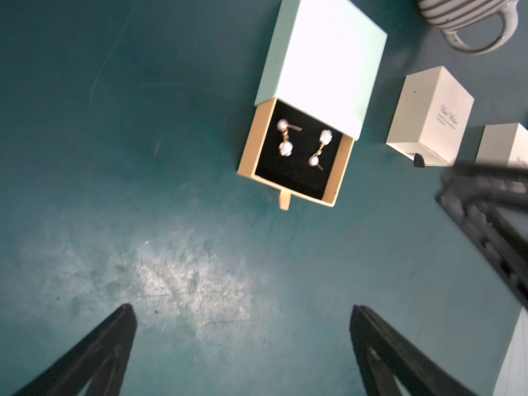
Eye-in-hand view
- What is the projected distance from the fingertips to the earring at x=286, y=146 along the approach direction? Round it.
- About 11 cm, forward only.
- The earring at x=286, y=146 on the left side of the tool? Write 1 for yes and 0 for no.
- 0
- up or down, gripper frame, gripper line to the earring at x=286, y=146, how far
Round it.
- Estimate: 4 cm up.
